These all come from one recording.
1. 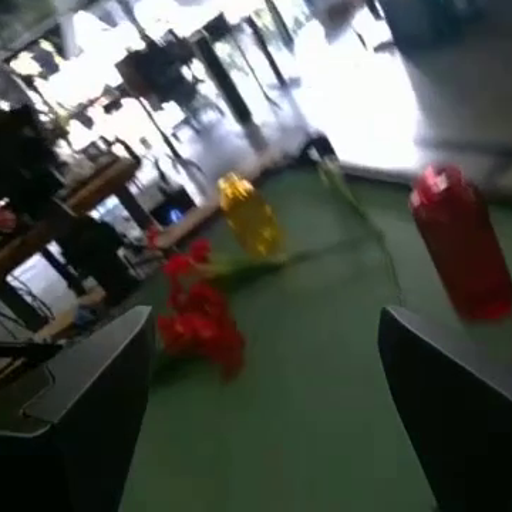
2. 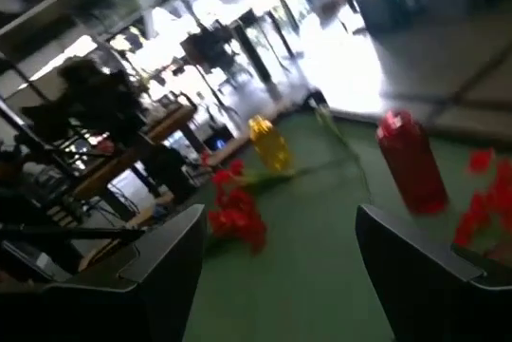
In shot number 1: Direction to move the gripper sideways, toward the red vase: right.
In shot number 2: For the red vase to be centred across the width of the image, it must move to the left.
